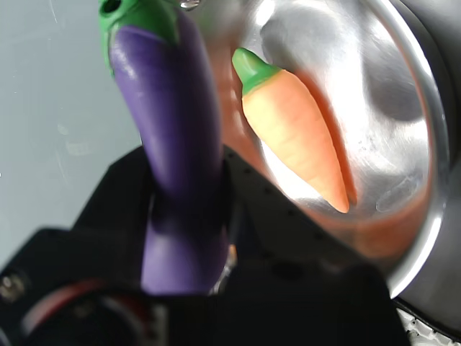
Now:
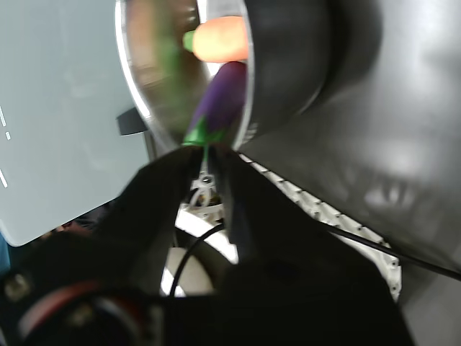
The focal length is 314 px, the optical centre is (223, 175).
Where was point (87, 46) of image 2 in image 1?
[89, 103]
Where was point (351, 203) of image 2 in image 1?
[428, 308]
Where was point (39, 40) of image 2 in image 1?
[31, 92]
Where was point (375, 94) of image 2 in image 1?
out of view
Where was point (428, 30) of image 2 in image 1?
out of view
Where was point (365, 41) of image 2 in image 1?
out of view
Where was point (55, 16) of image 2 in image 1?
[50, 62]
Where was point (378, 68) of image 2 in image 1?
out of view
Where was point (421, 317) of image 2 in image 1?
out of view
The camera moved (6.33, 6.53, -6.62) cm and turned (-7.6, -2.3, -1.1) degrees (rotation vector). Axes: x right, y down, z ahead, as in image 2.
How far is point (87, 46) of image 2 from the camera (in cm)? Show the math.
Match in image 1: (89, 103)
Lens distortion: too large to triangulate
Depth by eye ≈ 47.2 cm
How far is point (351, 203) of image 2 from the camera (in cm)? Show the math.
Match in image 1: (428, 308)
Lens distortion: too large to triangulate
Depth by eye ≈ 26.5 cm
